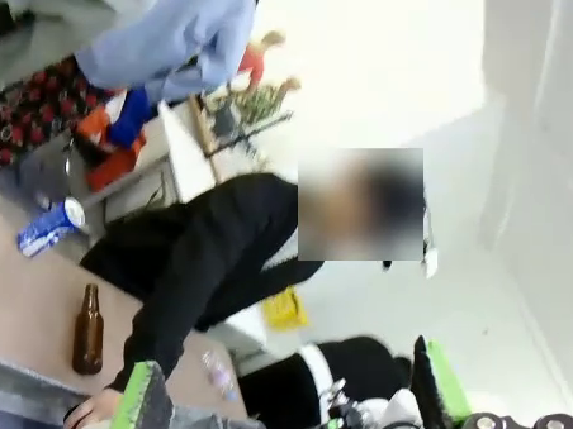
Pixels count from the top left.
Q1. How far apart are the spot at pixel column 564, row 74 and the spot at pixel column 91, row 142 in real space, point to point? Answer in a sentence.
A1. They're about 231cm apart.

Q2. Answer this for the image: the spot at pixel column 91, row 142 closer to the camera than the spot at pixel column 460, row 253? True or false?
A2. True

Q3. From the camera's point of view, how much farther is the spot at pixel column 481, row 220 than the spot at pixel column 474, row 160? Answer in a sentence.
A3. I'd say 66cm.

